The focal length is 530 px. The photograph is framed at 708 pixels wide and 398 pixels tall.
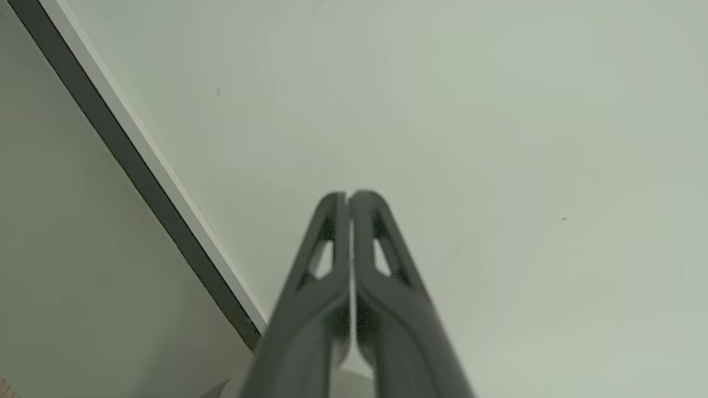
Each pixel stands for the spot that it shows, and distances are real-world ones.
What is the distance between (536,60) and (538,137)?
0.110 metres

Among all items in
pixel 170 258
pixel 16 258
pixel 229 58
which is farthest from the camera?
pixel 170 258

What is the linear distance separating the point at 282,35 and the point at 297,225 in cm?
30.7

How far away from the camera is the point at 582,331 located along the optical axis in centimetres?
92.5

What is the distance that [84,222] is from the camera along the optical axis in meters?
0.693

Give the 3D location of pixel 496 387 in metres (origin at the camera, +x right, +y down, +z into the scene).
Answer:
(0.273, 0.361, 1.041)

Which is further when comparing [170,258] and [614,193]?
[170,258]

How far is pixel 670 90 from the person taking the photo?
2.114ft

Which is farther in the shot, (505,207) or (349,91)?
(505,207)

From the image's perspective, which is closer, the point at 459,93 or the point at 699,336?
the point at 459,93

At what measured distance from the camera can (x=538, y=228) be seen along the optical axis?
0.795 m

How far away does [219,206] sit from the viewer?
2.676ft

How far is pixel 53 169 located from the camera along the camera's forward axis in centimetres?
65.9

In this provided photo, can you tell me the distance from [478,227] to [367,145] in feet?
0.713

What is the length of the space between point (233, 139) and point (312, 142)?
0.370 feet

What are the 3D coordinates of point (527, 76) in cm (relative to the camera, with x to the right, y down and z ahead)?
(21.4, -15.2, 64.7)

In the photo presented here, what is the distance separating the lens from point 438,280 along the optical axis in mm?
877

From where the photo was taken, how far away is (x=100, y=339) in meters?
0.684

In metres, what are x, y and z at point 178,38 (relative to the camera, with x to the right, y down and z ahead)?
(-0.221, -0.203, 0.647)

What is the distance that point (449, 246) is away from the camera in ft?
2.725

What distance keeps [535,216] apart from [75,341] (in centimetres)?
63.8

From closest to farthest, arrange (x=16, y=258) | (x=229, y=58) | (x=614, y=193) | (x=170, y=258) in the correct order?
(x=16, y=258) → (x=229, y=58) → (x=614, y=193) → (x=170, y=258)

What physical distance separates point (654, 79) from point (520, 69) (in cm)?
16.1
